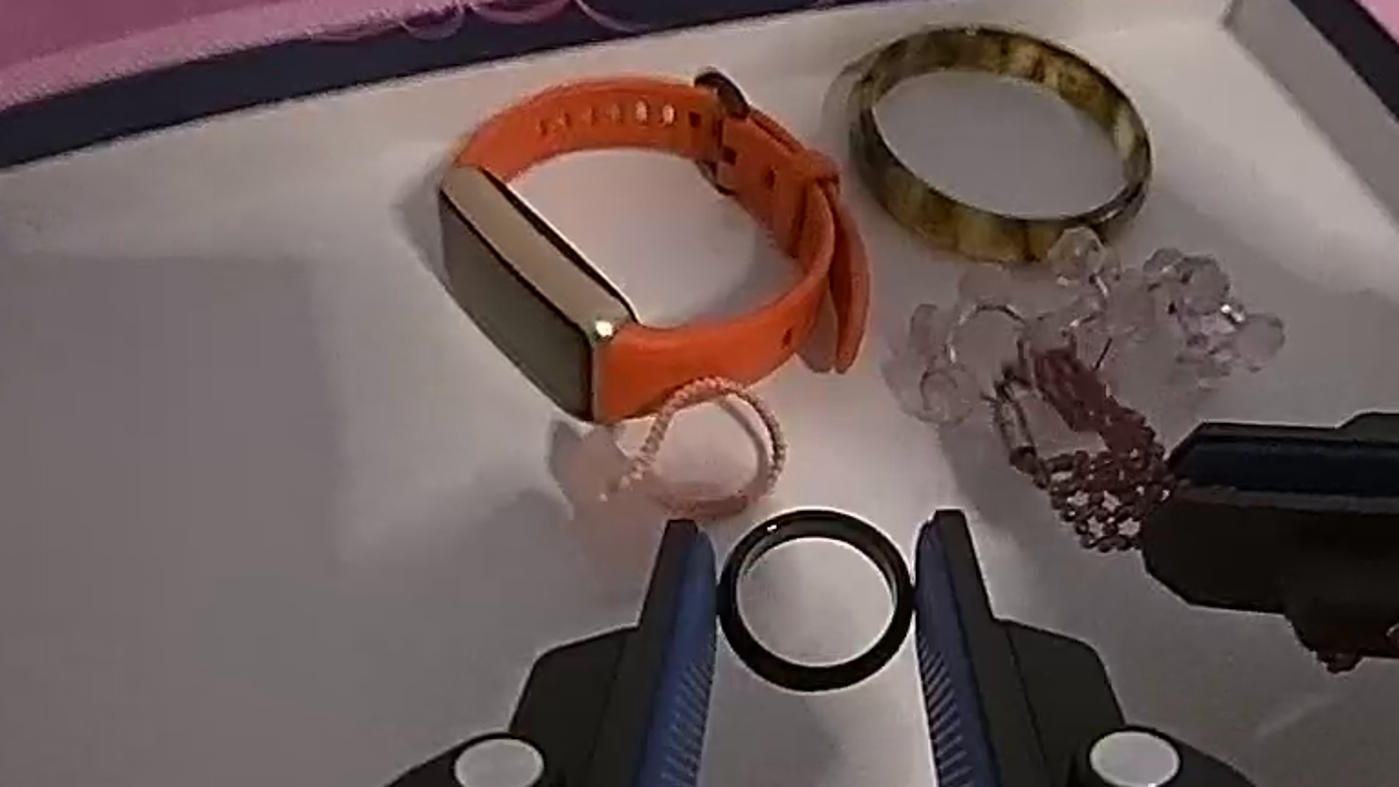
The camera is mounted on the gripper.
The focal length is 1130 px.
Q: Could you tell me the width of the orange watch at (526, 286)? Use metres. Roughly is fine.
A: 0.07 metres
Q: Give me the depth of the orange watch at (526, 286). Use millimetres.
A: Looks like 160 millimetres.
